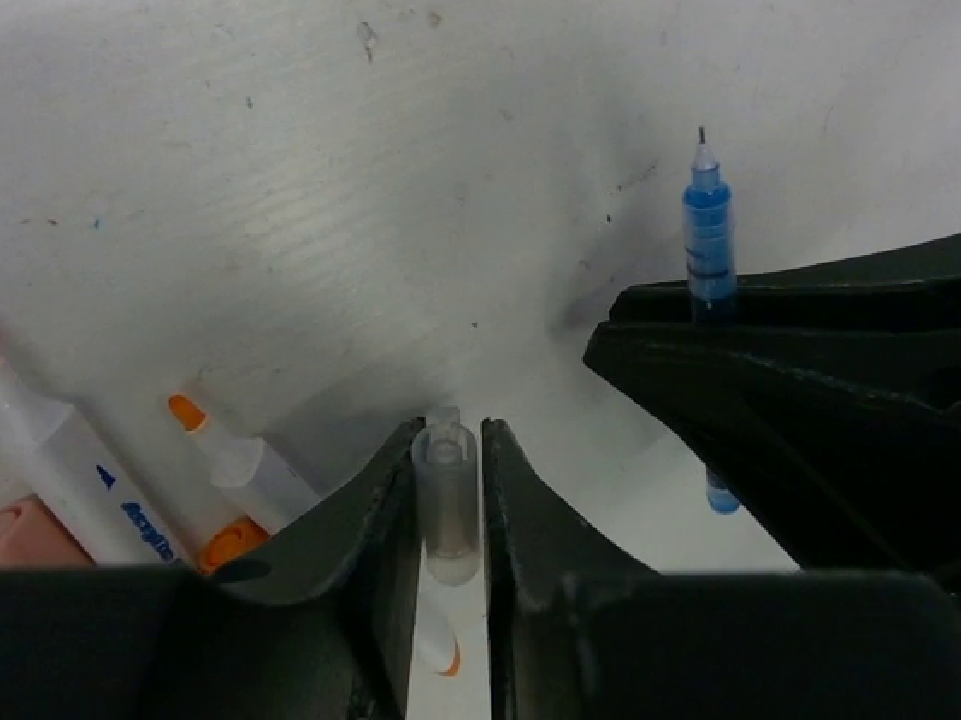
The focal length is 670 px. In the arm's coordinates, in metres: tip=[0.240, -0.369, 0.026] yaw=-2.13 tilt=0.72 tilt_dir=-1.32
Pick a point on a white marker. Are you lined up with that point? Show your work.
White marker: pixel (64, 457)
Spot straight below the gripper: (429, 396)
Gap right in the picture ≈ -0.075 m
Gap up in the picture ≈ 0.010 m (measured in the arm's xy plane; from this camera angle, the point appears below the landing spot)
Picture right, in the arm's axes = (cos(yaw), sin(yaw)) = (cos(-2.13), sin(-2.13)) = (-0.531, -0.848)
Picture up, in the arm's axes = (-sin(yaw), cos(yaw)) = (0.848, -0.531)
Move = gap right × picture right + gap up × picture up = -0.075 × (-0.531, -0.848) + 0.010 × (0.848, -0.531) = (0.048, 0.058) m
Goal = tip + move = (0.240, -0.369) + (0.048, 0.058) = (0.288, -0.311) m
Length of the move = √(0.048² + 0.058²) = 0.075 m
Lined up (within 0.02 m)? 0.075 ≥ 0.02, so no
